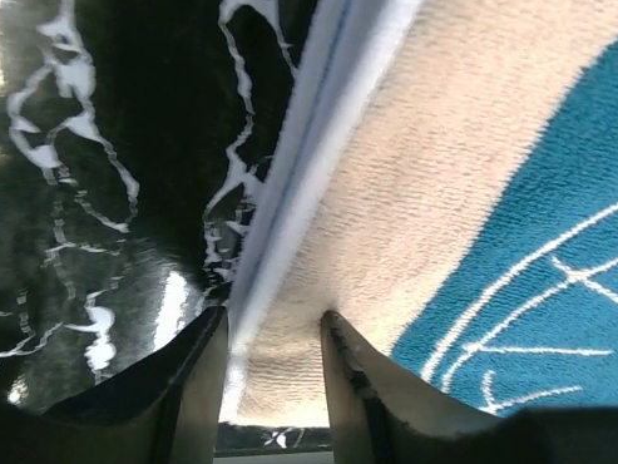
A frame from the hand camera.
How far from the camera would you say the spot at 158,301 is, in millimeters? 145 mm.
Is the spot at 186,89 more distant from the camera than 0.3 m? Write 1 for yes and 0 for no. 0
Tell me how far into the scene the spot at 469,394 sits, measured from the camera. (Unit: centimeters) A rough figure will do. 18 cm.
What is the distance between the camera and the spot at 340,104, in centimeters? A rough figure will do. 11 cm.
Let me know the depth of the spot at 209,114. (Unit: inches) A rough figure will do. 5 in.
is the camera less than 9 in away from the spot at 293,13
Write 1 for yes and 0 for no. 1
